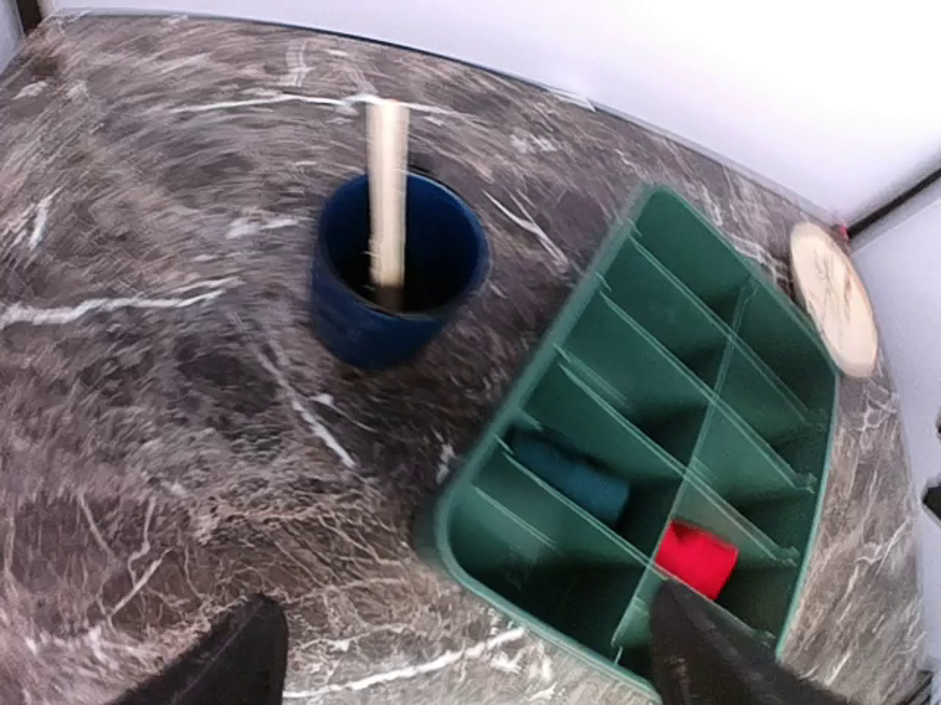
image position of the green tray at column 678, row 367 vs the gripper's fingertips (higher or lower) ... higher
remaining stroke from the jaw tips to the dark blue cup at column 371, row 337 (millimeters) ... 167
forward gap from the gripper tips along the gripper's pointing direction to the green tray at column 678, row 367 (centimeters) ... 21
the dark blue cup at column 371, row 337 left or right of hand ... left
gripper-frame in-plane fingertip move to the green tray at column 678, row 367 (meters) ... right 0.14, down 0.04
